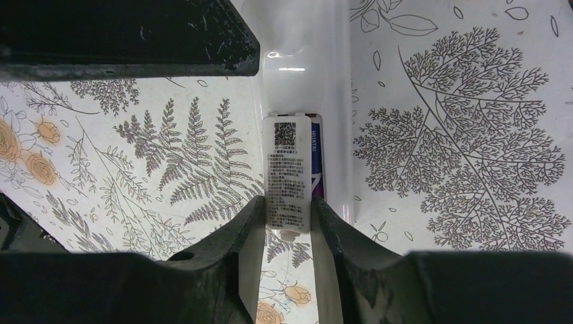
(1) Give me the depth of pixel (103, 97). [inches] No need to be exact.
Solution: It's about 8 in away.
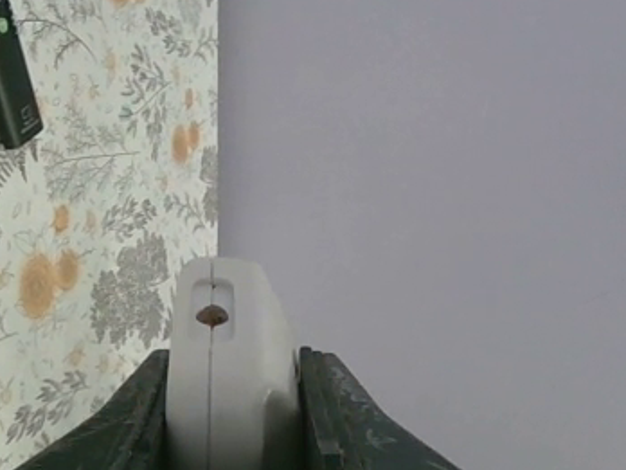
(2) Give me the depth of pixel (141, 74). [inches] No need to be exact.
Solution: It's about 26 in away.
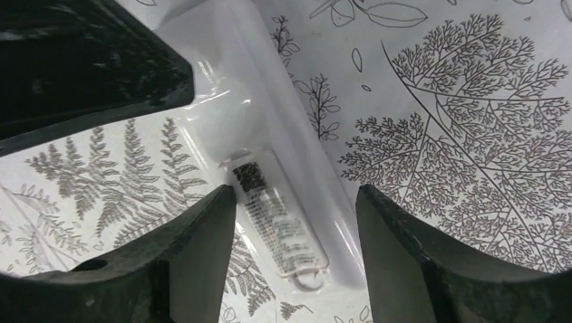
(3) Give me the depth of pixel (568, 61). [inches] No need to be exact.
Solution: It's about 5 in away.
